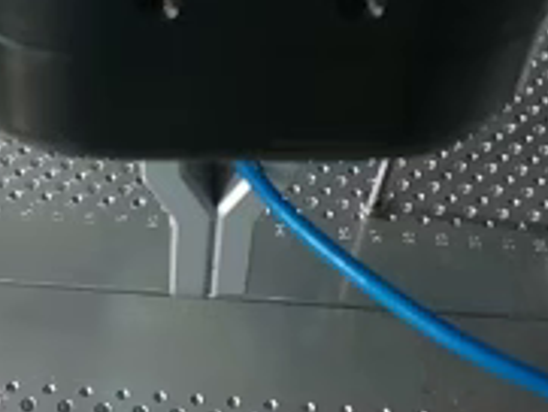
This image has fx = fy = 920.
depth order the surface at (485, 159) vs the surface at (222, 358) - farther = The surface at (485, 159)
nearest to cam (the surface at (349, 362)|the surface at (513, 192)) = The surface at (349, 362)
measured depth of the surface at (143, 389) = 0.491 m
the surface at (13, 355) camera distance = 0.492 m
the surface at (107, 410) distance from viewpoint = 0.482 m
